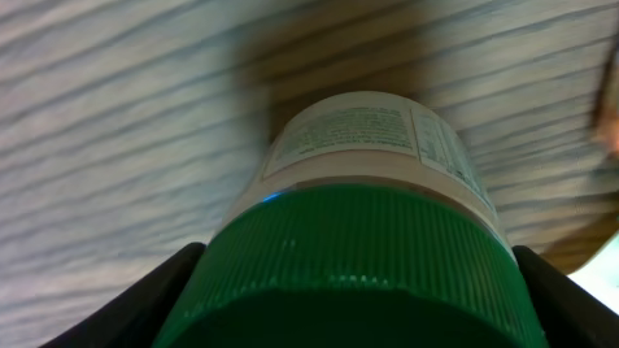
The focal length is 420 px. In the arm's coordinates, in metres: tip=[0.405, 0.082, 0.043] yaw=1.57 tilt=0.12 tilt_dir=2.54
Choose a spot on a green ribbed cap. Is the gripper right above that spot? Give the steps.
Green ribbed cap: pixel (351, 264)
Going straight down, the gripper lands at: (354, 170)
Error right in the picture ≈ -0.004 m
Error up in the picture ≈ 0.024 m (measured in the arm's xy plane; from this camera angle, the point appears below the landing spot)
Picture right, in the arm's axes = (cos(yaw), sin(yaw)) = (cos(1.57), sin(1.57)) = (0.001, 1.000)
Picture up, in the arm's axes = (-sin(yaw), cos(yaw)) = (-1.000, 0.001)
Move = error right × picture right + error up × picture up = -0.004 × (0.001, 1.000) + 0.024 × (-1.000, 0.001) = (-0.024, -0.004) m
Target = tip + move = (0.405, 0.082) + (-0.024, -0.004) = (0.381, 0.078) m
Length of the move = √((-0.024)² + (-0.004)²) = 0.024 m
Lined up (within 0.02 m)? 0.024 ≥ 0.02, so no
